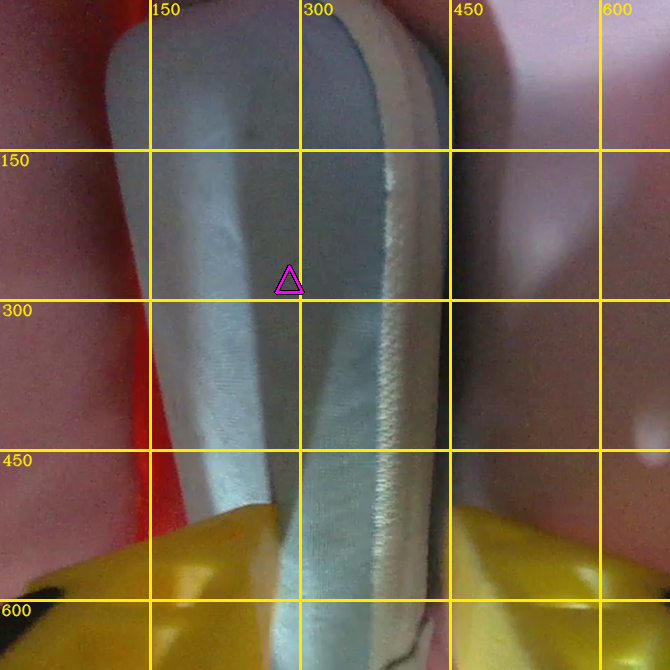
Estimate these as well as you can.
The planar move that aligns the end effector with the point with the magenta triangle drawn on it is 1.0 cm left and 4.5 cm up.
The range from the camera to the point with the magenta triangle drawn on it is 7.5 cm.
